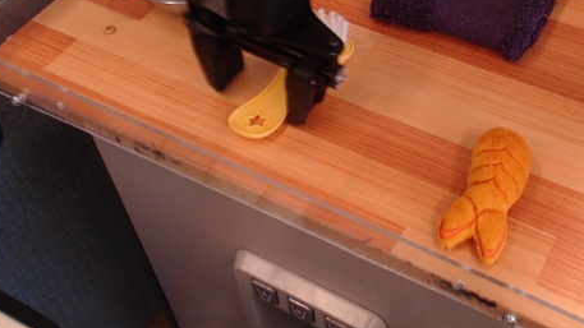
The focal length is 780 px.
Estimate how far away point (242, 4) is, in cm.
40.1
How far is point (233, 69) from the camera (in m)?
0.468
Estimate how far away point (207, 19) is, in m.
0.435
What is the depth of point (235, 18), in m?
0.412
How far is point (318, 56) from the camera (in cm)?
41.3
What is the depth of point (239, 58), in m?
0.470
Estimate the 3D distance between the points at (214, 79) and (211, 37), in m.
0.037
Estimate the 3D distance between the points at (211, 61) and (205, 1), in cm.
4.0
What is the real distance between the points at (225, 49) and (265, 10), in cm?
6.9
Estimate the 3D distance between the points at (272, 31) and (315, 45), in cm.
2.4
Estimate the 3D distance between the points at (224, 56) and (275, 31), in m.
0.058
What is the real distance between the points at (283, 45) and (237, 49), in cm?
4.7
